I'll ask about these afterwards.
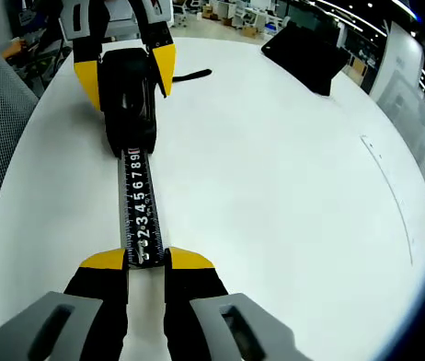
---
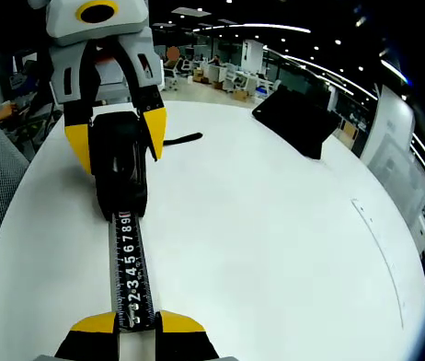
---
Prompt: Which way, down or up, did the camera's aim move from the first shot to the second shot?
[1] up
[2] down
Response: 1

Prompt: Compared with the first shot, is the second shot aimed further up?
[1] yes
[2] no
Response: 1

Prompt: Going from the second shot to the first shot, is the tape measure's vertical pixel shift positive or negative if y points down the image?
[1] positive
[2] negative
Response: 2

